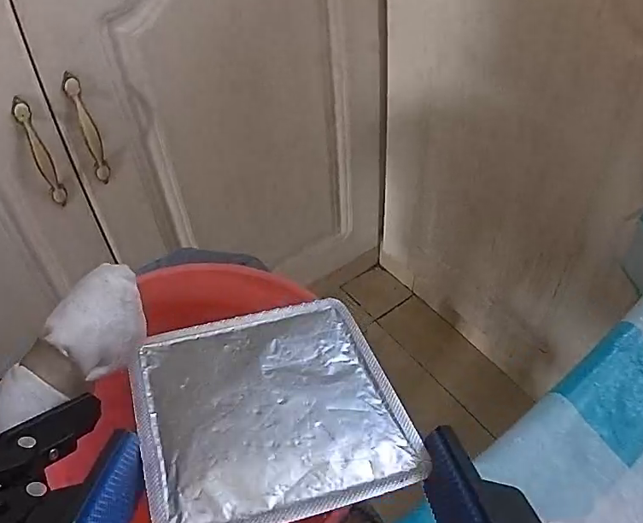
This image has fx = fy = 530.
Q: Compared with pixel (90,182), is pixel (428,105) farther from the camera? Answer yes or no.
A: yes
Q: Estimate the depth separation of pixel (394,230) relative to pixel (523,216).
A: 26.6 centimetres
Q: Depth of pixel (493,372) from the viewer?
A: 83.9 centimetres
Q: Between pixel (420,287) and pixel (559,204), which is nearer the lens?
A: pixel (559,204)
